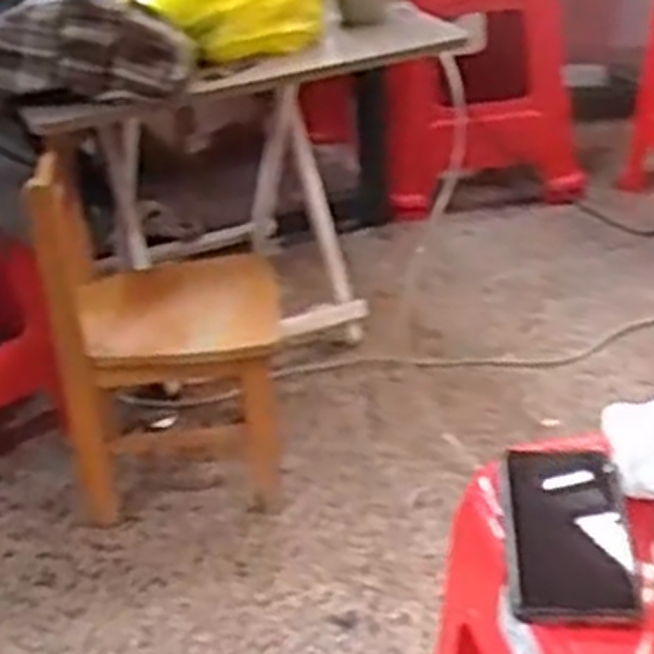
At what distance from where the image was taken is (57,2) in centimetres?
141.9

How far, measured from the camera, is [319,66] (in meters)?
1.578

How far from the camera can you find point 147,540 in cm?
152.9

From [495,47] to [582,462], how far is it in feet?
6.652

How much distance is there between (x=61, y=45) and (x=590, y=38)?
4.983 feet

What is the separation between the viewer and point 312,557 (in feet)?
4.915

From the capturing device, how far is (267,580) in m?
1.466

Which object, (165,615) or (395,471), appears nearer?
(165,615)

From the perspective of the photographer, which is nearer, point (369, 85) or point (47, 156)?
point (47, 156)

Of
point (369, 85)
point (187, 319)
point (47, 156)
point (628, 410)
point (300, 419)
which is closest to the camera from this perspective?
point (628, 410)

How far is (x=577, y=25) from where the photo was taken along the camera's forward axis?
257.6 centimetres

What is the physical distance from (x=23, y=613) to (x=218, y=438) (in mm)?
416

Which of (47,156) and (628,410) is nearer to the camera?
(628,410)

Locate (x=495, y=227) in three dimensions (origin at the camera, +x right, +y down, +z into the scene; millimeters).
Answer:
(333, -198, 2335)

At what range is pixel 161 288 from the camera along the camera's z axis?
159.5cm

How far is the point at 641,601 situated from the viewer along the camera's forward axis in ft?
2.346

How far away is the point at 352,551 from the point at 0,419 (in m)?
0.569

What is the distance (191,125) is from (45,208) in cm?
113.5

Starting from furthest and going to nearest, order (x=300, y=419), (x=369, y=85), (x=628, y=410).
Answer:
(x=369, y=85)
(x=300, y=419)
(x=628, y=410)

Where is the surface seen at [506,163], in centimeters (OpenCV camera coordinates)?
(35.2, -32.4, 231.7)

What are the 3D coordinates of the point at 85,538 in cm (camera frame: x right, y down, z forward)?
(-31.5, 27.7, 152.2)

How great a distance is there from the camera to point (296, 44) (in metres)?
1.587

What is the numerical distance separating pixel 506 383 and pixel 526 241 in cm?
54.3
